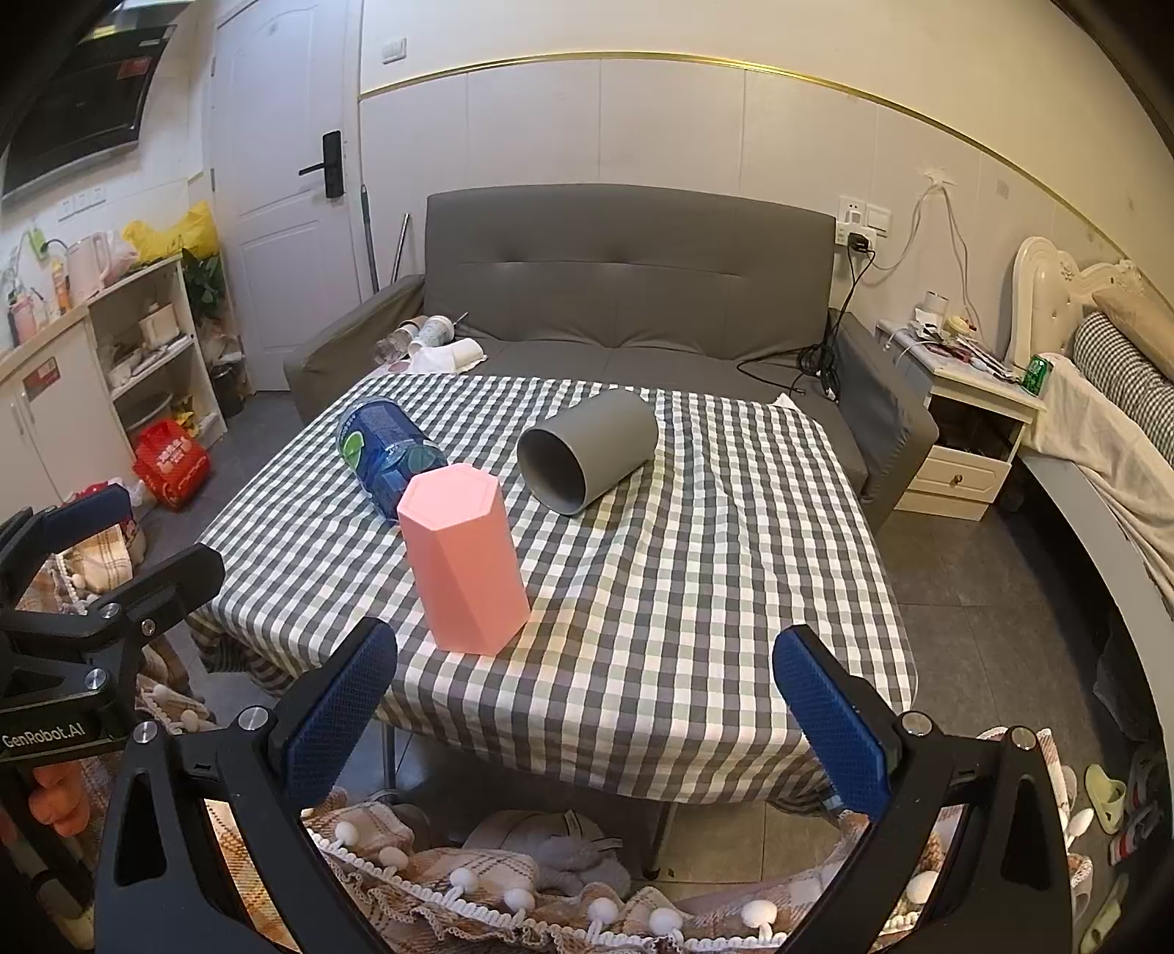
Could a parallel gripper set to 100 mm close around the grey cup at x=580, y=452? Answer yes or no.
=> Yes.
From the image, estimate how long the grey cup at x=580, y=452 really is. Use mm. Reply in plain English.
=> Maybe 117 mm.
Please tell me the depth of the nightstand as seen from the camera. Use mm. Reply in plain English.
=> It's 963 mm away.
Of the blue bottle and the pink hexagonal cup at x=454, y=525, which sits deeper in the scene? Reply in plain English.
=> The more distant is the blue bottle.
